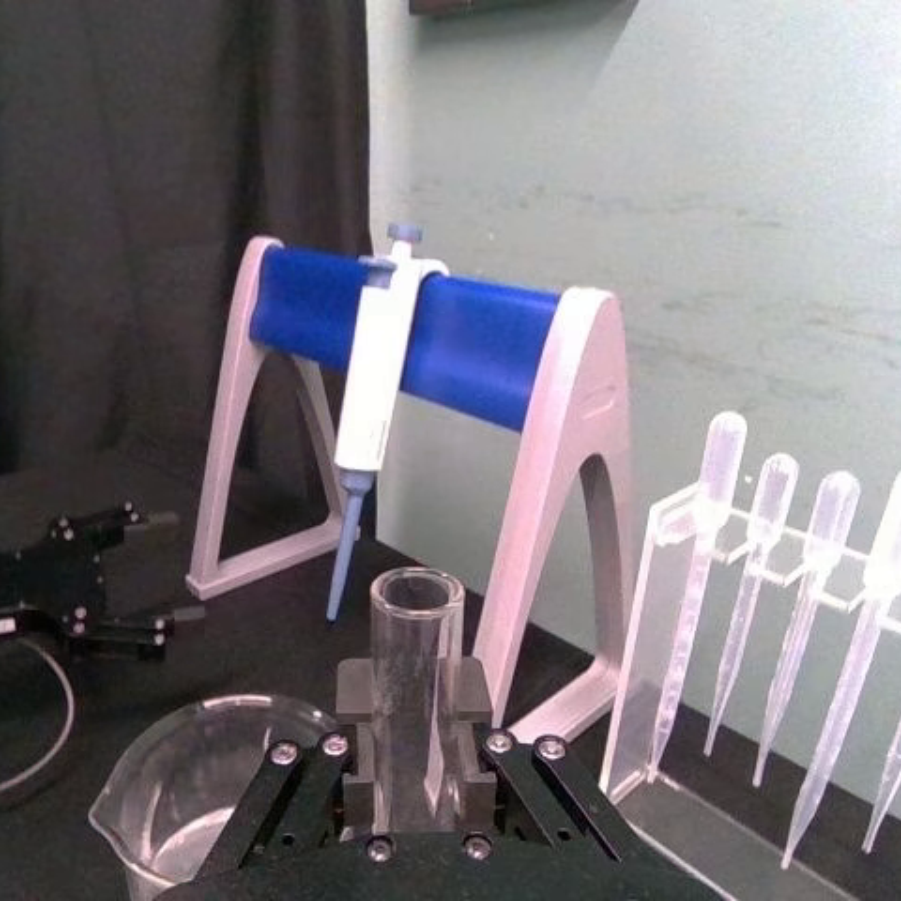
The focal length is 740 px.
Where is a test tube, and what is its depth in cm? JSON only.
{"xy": [415, 599], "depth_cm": 14.6}
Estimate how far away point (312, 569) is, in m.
0.64
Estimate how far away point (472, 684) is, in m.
0.15
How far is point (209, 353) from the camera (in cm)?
90.5
